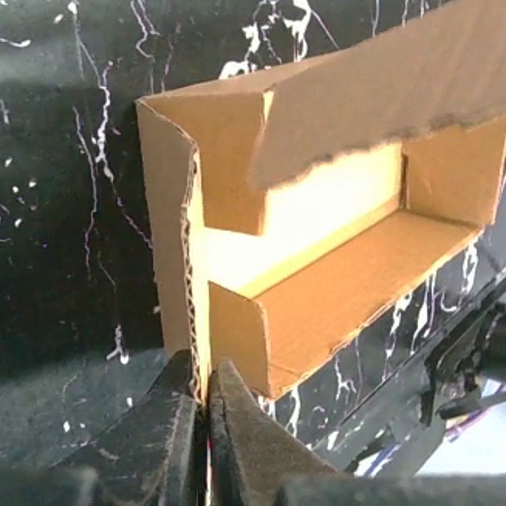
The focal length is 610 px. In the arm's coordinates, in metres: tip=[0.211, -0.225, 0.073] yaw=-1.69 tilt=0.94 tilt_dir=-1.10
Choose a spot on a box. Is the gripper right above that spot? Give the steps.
Box: pixel (302, 256)
Going straight down, the gripper lands at: (60, 302)
Error right in the image ≈ 0.117 m
Error up in the image ≈ -0.014 m, after correcting for the viewing angle (in raw pixels, the point is above the landing spot)
Image right, in the arm's axes = (cos(yaw), sin(yaw)) = (cos(-1.69), sin(-1.69)) = (-0.119, -0.993)
Image up, in the arm's axes = (-sin(yaw), cos(yaw)) = (0.993, -0.119)
Move = error right × image right + error up × image up = 0.117 × (-0.119, -0.993) + (-0.014) × (0.993, -0.119) = (-0.028, -0.115) m
New position = tip + move = (0.211, -0.225) + (-0.028, -0.115) = (0.183, -0.340) m
Length of the move = √((-0.028)² + (-0.115)²) = 0.118 m
Lined up (within 0.02 m)? 0.118 ≥ 0.02, so no
